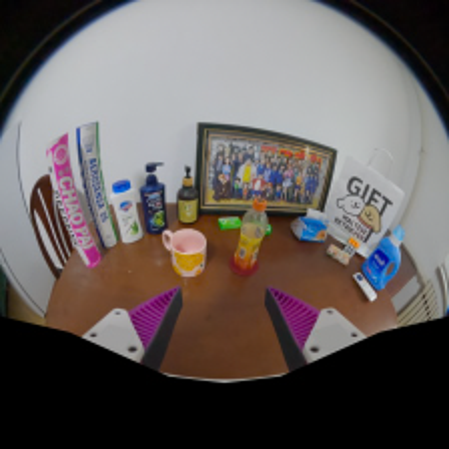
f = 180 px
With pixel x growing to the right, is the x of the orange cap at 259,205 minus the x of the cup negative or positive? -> positive
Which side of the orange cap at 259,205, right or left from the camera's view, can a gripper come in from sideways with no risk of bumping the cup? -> right
